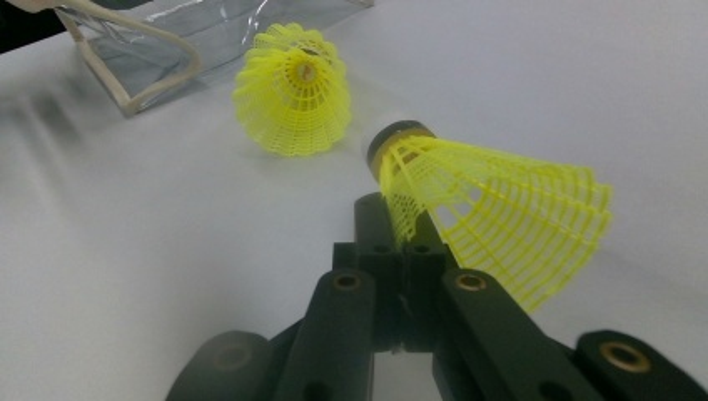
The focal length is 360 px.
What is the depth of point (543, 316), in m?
0.131
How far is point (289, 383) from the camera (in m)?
0.048
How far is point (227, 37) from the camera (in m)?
0.351
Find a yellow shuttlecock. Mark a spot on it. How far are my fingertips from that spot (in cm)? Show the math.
Where the fingertips would meet: at (382, 221), depth ≈ 11.2 cm
Yellow shuttlecock: at (291, 94), depth ≈ 23.9 cm
Ahead = object depth − fingertip depth = 23.9 − 11.2 = 12.7 cm
Right of the fingertips ≈ -5.0 cm
Down from the fingertips ≈ -7.6 cm
Straight-line distance = √(ahead² + right² + down²) = √(12.7² + (-5.0)² + (-7.6)²) = 15.6 cm
